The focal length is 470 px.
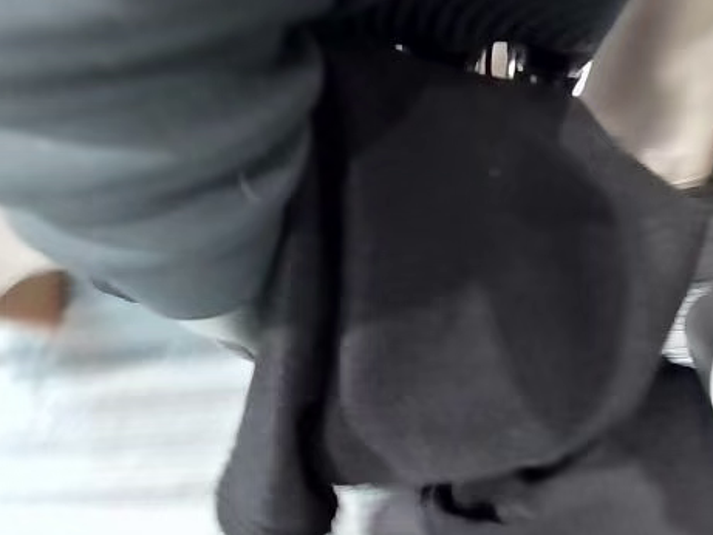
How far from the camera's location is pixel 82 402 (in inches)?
31.26

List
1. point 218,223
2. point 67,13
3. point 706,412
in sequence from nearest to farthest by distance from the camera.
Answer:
point 67,13
point 218,223
point 706,412

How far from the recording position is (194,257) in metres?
0.07

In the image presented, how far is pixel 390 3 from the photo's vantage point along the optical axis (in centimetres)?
7.6

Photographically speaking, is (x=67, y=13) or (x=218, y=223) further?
(x=218, y=223)

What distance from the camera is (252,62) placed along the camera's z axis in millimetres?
55

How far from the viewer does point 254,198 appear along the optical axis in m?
0.06

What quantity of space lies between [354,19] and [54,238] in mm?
56

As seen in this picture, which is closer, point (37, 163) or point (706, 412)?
point (37, 163)

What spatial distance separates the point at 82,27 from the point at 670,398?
106 mm

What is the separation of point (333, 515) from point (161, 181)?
2.53 inches

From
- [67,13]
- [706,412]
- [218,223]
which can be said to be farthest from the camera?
[706,412]

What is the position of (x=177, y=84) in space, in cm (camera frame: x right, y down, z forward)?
(-1.9, -1.9, 5.2)

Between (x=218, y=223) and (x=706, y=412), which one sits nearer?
(x=218, y=223)

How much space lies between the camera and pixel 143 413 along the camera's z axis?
75.1cm

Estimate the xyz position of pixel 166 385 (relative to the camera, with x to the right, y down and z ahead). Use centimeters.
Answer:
(-30.3, 19.0, 75.2)

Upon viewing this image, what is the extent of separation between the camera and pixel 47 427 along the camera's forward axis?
80.2 centimetres

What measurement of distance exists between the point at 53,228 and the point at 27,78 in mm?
22

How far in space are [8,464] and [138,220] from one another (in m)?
1.00

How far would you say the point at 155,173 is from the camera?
56 mm

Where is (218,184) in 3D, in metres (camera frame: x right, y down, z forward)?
(-0.018, -0.011, 0.061)

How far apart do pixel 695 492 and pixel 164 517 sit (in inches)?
30.53

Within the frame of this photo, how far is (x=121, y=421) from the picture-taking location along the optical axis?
0.76 metres
